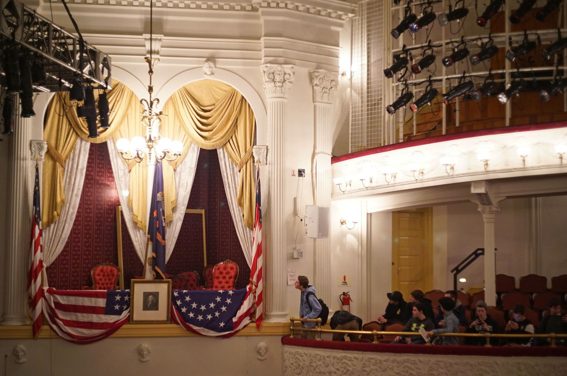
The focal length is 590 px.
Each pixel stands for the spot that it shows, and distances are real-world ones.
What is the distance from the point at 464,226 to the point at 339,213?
3.86 meters

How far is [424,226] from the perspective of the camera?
1305 centimetres

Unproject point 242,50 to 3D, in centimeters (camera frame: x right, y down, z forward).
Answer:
(-70, -235, 1013)

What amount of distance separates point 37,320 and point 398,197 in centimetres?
603

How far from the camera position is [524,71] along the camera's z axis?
10477 millimetres

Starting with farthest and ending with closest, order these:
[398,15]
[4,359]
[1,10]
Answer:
[398,15]
[4,359]
[1,10]

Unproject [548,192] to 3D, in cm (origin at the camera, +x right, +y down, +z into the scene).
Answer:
(382, 7, 856)

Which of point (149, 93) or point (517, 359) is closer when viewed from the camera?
point (517, 359)

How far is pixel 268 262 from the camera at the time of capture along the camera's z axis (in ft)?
31.7

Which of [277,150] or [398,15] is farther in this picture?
[398,15]

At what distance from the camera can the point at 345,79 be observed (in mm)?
11078

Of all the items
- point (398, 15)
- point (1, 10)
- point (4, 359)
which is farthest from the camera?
point (398, 15)

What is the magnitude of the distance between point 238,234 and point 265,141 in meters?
1.66

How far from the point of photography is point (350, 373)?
8234mm

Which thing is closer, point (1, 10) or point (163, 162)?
point (1, 10)

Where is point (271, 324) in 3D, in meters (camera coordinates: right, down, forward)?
(-0.19, 2.17, 9.39)

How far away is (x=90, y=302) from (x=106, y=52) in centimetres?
409

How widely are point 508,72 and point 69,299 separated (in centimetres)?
786

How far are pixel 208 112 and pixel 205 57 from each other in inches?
36.9

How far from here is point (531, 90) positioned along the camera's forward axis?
10320mm

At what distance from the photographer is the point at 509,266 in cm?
1216

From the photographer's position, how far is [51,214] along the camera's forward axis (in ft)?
31.2

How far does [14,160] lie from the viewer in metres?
9.20
